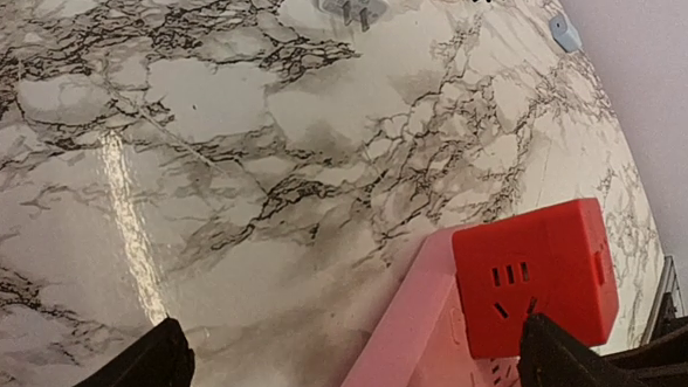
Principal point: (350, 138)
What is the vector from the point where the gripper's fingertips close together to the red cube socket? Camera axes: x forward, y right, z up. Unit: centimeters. [3.9, 7.1, 0.8]
